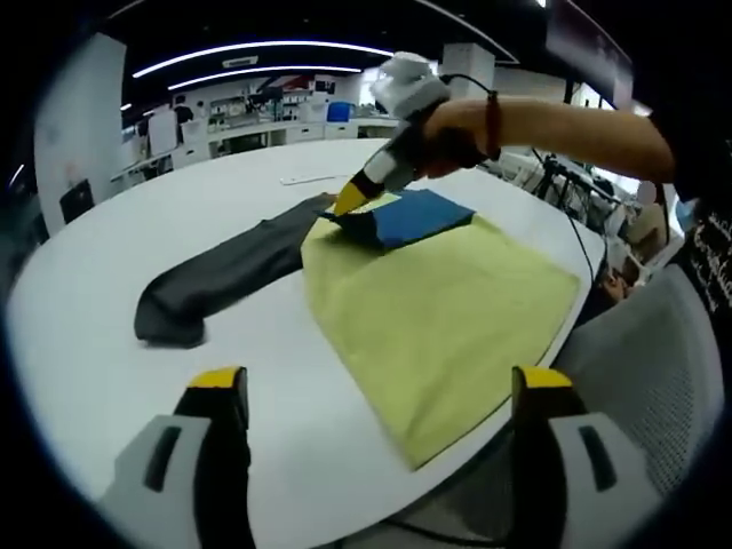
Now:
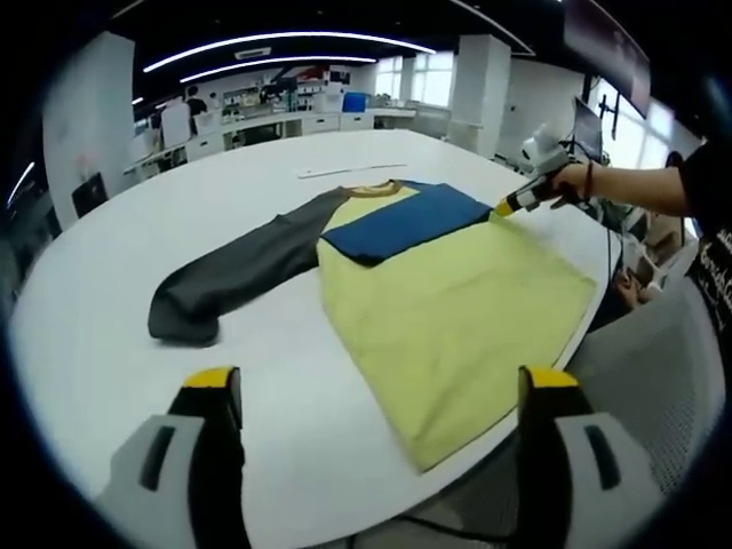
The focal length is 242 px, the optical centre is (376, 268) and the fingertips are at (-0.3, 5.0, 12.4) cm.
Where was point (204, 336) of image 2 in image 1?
[189, 337]
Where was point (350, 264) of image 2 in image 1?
[334, 266]
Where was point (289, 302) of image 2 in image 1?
[275, 303]
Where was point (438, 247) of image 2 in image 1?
[421, 249]
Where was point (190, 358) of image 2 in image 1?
[177, 358]
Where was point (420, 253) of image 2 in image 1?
[403, 254]
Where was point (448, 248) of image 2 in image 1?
[432, 250]
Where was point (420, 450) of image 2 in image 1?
[411, 446]
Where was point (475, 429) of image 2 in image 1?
[465, 424]
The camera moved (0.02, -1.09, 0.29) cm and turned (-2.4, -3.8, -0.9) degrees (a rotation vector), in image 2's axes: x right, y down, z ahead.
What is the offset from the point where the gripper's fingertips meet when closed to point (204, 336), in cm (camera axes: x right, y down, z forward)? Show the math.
In image 1: (189, 337)
Lens distortion: large, but it has little effect on this depth
With the camera's turn undone = (189, 337) rotated by (2.4, 3.8, 0.9) degrees = (214, 321)
Parallax in y = 321 - 336 = -15 px
Pixels from centre = 321 - 268 = 53 px
Depth = (focal length · move down - pixels from centre · move ahead) / parallax = (242 · (-1.09) - 53 · 0.29) / (-15) = (-263.78 - 15.37) / (-15) = -279.15 / (-15) = 18.6 cm
Right of the camera ≈ -17.0 cm
Down from the camera ≈ 6.7 cm
From the fingertips = (right, down, depth) - fingertips = (-17.0, 6.7, 18.6) - (-0.3, 5.0, 12.4) = (-16.7, 1.7, 6.2) cm
Is that point where the fingertips would close? no
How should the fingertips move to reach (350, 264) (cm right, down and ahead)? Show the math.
In image 1: (334, 266)
Lens distortion: small
With the camera's turn undone = (334, 266) rotated by (2.4, 3.8, 0.9) degrees = (350, 255)
Parallax in y = 255 - 264 = -9 px, too small to triangulate
Estimated depth ≈ 28.4 cm
Right of the camera = (x - centre x) · depth / focal length = (350 - 376) · 28.4 / 242 = -3.1 cm
Down from the camera = (y - centre y) · depth / focal length = (264 - 268) · 28.4 / 242 = -0.5 cm
From the fingertips = (right, down, depth) - fingertips = (-3.1, -0.5, 28.4) - (-0.3, 5.0, 12.4) = (-2.8, -5.5, 16.0) cm
Is that point where the fingertips would close? no
